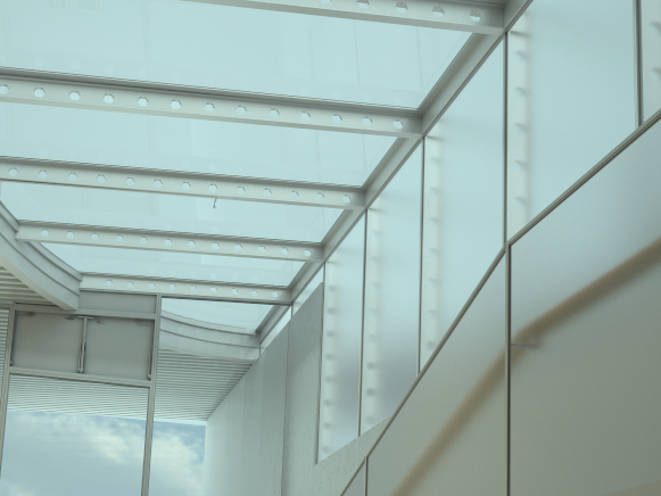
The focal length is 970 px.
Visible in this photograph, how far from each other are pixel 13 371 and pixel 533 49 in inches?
324

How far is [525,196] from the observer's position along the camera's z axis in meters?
7.35

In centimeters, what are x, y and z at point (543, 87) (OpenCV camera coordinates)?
(147, -107, 739)

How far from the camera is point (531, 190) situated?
726cm

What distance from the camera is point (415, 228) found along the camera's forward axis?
955 cm

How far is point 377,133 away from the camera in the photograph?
966 cm

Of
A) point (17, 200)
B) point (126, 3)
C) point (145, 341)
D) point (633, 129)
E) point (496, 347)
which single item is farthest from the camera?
point (145, 341)

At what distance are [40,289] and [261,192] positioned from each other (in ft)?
11.5

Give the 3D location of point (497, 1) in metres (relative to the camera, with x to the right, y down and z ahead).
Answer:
(1.26, -1.82, 8.25)

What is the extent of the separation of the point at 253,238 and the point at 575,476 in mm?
9864

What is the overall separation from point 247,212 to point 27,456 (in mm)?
4400

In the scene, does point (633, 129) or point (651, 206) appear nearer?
point (651, 206)

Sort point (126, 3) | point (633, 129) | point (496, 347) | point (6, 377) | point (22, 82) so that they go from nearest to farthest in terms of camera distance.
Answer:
point (496, 347), point (633, 129), point (126, 3), point (22, 82), point (6, 377)

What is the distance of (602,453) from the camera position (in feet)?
9.05

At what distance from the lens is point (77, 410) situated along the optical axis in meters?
12.9

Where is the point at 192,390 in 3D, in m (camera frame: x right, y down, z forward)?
(-1.92, 1.96, 13.42)

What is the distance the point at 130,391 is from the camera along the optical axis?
43.2ft

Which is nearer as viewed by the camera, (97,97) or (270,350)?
(97,97)

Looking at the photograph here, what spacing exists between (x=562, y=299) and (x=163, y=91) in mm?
6567

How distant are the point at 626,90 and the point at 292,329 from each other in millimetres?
8223

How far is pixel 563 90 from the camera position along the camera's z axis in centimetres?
707

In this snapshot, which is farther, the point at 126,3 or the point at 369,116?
the point at 369,116

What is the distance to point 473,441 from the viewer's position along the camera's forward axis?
360 centimetres
